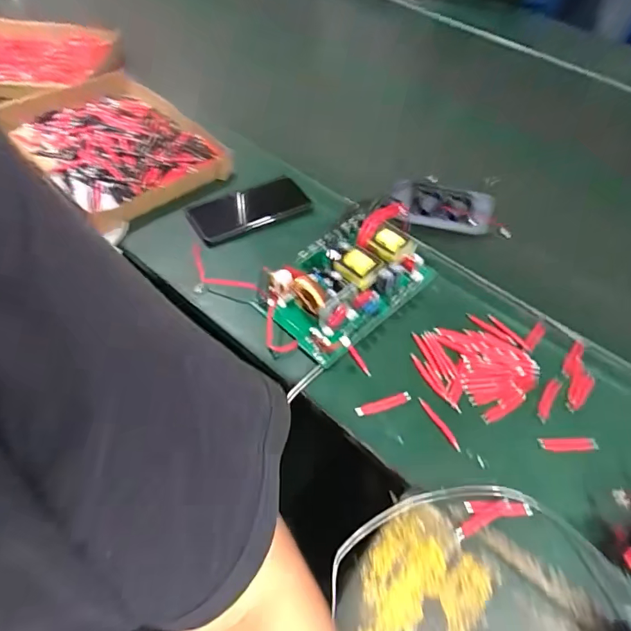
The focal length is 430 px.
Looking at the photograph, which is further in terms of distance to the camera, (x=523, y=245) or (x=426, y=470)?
(x=523, y=245)

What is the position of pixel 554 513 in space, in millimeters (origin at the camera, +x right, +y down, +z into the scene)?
(217, 180, 388)

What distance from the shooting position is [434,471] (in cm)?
40.8

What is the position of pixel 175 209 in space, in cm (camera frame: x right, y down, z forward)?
(-19.4, -14.6, 59.2)

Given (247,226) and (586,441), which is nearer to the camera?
(586,441)

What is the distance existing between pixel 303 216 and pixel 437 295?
0.707 ft

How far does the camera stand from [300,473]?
0.798m

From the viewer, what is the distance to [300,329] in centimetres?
48.6

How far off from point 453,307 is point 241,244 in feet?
0.957

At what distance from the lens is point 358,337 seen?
49.0cm

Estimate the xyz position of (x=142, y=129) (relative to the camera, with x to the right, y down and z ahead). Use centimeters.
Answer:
(-27.9, -30.1, 69.2)

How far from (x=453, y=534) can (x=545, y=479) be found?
109 mm

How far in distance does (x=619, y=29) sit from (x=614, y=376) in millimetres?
2449

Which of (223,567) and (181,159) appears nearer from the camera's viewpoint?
(223,567)

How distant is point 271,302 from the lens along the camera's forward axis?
0.504 metres

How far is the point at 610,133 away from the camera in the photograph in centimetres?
137.8

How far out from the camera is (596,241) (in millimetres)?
1281

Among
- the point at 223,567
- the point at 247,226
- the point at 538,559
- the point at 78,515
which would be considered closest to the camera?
the point at 78,515

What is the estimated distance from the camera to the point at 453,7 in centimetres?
135.0

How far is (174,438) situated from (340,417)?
281 millimetres

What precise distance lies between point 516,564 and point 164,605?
311 millimetres

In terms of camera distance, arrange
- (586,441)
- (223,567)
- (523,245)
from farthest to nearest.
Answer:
(523,245) → (586,441) → (223,567)

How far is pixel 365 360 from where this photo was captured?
0.476m
